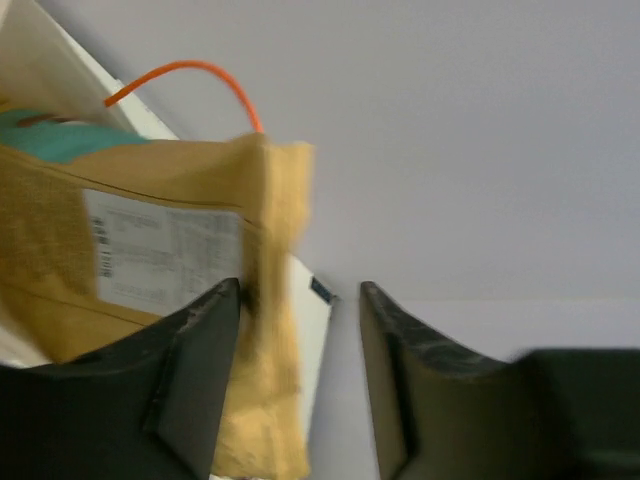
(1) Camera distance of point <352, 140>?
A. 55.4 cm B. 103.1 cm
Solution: A
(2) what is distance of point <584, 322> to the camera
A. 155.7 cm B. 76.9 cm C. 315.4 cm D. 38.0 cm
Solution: B
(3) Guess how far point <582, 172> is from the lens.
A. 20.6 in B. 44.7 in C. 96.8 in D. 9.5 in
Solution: A
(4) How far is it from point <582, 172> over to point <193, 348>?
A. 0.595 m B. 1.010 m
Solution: A
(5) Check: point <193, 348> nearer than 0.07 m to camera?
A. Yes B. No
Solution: B
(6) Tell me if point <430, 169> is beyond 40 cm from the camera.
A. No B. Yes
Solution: B
